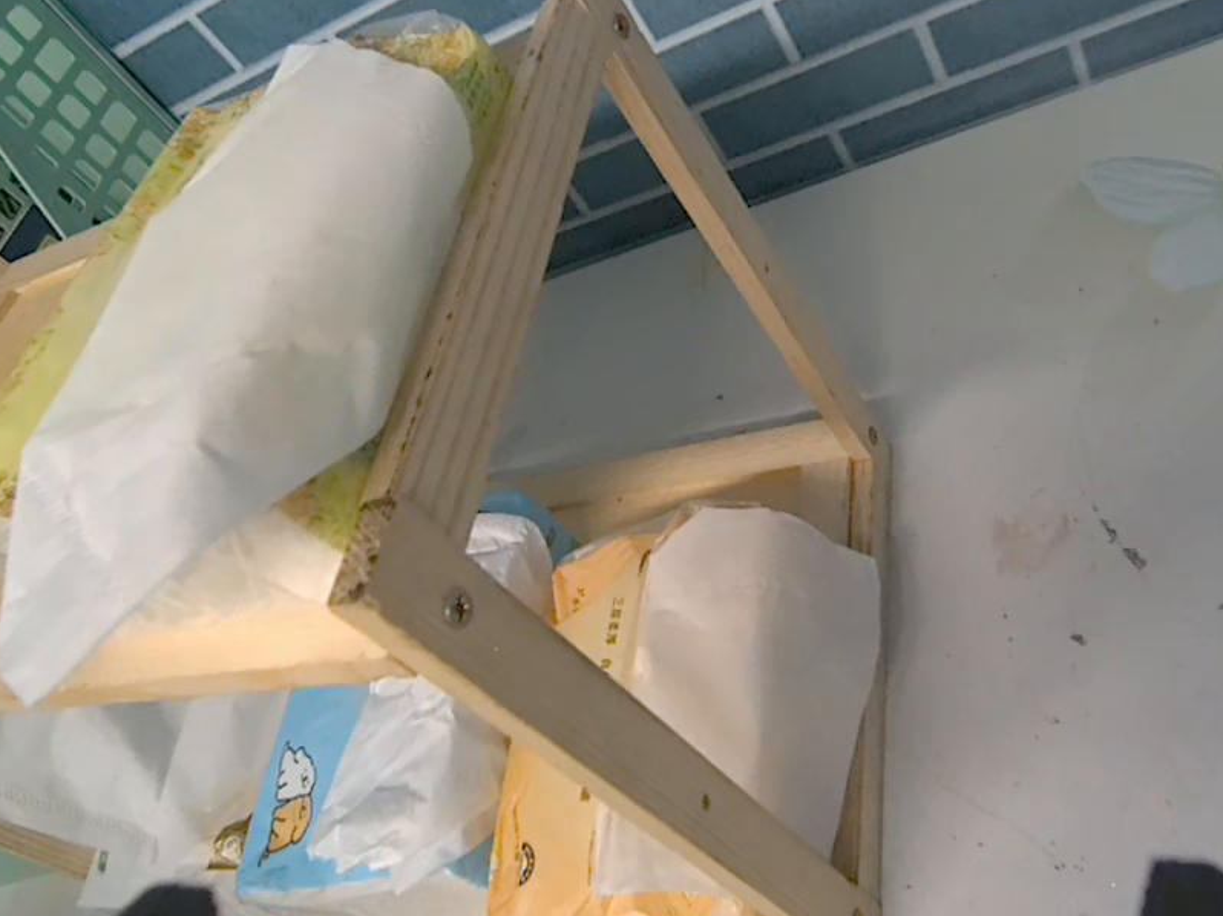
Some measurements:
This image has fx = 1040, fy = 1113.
Give an estimate of the overall length of the white tissue sheet seen at <233, 377>. Give it in inches. Write numbers in words. -> five inches
the depth at the white tissue sheet seen at <233, 377> in inches? Write numbers in words. -> seven inches
